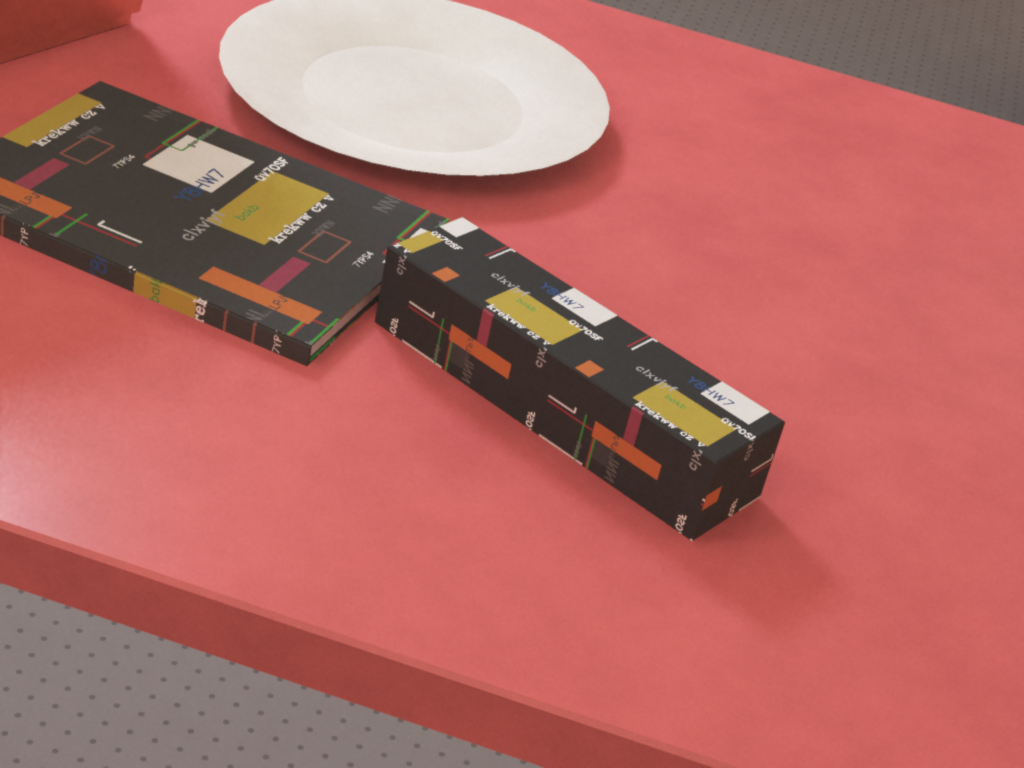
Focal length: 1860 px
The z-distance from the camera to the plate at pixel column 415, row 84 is 99.8 cm.
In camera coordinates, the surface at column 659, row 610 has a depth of 69.1 cm.
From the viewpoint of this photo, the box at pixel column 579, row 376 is 73.8 cm away.
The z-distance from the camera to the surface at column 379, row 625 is 65.7 cm.
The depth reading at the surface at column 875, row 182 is 101.4 cm.
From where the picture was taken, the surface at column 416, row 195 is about 91.0 cm away.
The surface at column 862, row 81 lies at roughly 112.2 cm from the camera.
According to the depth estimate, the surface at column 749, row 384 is 82.7 cm from the camera.
